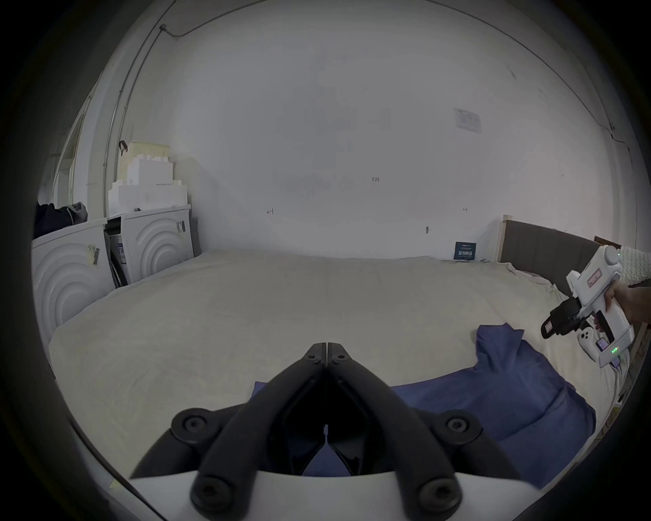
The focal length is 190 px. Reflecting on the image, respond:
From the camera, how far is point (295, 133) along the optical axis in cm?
100.2

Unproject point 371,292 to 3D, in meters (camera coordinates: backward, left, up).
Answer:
(-0.635, -0.154, -0.108)

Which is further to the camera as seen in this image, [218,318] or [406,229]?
[406,229]

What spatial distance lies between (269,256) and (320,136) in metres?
0.778

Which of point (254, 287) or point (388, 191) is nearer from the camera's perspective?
point (254, 287)

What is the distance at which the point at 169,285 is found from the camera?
605mm

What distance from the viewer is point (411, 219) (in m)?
1.068

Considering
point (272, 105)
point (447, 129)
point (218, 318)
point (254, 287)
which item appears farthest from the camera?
point (272, 105)

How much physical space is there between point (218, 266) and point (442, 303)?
966mm

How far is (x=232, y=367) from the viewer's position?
0.303m

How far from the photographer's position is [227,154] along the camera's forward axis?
42.24 inches

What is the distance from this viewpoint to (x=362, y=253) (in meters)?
1.157

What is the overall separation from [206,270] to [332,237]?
28.56 inches

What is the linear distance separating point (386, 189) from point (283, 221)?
651 mm

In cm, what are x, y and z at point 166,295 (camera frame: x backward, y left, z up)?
(-52.9, 57.5, -12.5)

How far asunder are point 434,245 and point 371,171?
1.963 feet

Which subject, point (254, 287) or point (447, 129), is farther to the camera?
point (447, 129)

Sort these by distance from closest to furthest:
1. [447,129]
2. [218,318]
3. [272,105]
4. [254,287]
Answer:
[218,318], [254,287], [447,129], [272,105]

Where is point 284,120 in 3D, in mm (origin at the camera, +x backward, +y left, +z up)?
(-981, 263, 884)

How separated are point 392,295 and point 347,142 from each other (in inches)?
35.46

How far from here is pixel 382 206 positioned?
107.0cm

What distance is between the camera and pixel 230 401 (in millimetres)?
233

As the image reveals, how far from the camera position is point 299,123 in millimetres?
980
